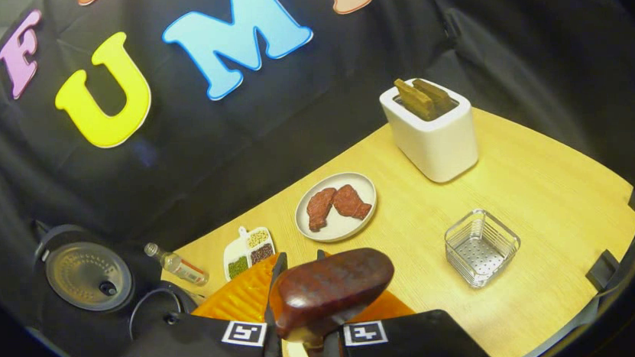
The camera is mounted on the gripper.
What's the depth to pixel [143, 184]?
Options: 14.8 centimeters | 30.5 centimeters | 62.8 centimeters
62.8 centimeters

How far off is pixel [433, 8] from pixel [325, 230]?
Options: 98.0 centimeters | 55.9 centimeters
98.0 centimeters

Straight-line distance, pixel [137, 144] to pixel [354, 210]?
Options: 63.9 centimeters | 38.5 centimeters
63.9 centimeters

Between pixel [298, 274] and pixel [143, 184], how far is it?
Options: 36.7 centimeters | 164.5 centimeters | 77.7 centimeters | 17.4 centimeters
77.7 centimeters

